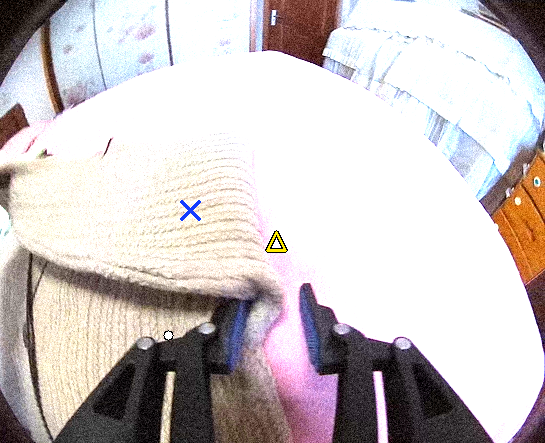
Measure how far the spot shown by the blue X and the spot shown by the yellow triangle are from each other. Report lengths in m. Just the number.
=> 0.071
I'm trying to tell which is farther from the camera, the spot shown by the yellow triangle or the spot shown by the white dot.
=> spot shown by the yellow triangle
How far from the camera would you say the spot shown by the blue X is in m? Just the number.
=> 0.154
